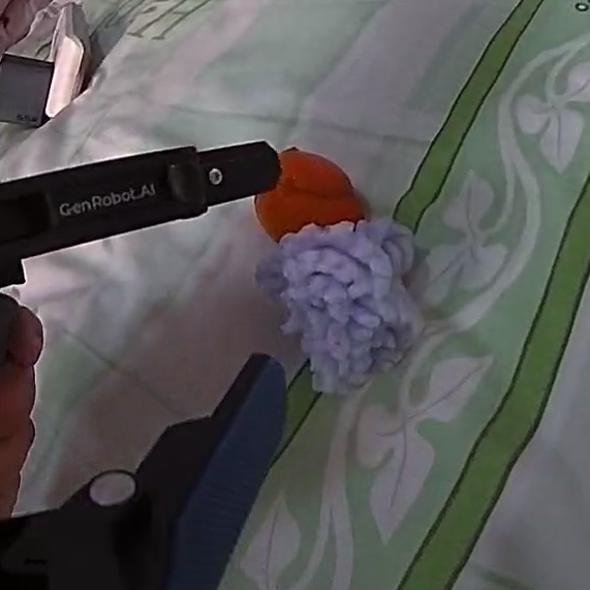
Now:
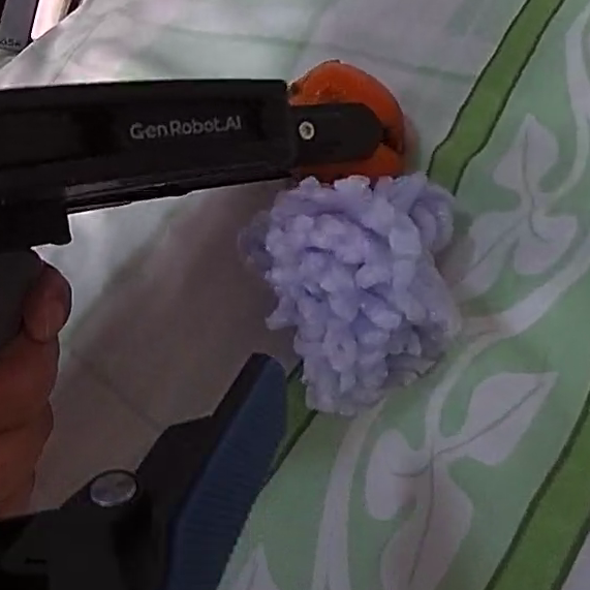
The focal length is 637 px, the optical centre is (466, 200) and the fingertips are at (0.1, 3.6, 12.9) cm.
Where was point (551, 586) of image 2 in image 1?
[491, 498]
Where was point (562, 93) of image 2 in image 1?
[496, 152]
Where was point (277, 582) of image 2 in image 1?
[294, 516]
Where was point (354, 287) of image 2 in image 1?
[347, 298]
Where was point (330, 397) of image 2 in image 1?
[331, 380]
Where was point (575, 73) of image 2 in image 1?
[505, 136]
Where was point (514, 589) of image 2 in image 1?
[465, 502]
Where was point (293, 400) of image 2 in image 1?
[295, 395]
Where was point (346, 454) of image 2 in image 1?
[342, 422]
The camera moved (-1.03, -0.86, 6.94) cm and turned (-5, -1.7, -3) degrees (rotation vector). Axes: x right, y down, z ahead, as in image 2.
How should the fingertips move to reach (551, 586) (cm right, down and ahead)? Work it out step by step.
Match in image 1: (491, 498)
Lens distortion: too large to triangulate
Estimated depth ≈ 12.4 cm
Right of the camera ≈ 1.9 cm
Down from the camera ≈ 8.7 cm
Offset = (right, down, depth) - fingertips = (1.9, 8.7, 12.4) - (0.1, 3.6, 12.9) = (1.8, 5.1, -0.5) cm
Between the fingers? no
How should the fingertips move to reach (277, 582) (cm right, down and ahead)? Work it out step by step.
Match in image 1: (294, 516)
Lens distortion: too large to triangulate
Estimated depth ≈ 13.8 cm
Right of the camera ≈ -4.9 cm
Down from the camera ≈ 9.9 cm
Offset = (right, down, depth) - fingertips = (-4.9, 9.9, 13.8) - (0.1, 3.6, 12.9) = (-5.0, 6.3, 0.9) cm
Between the fingers? no
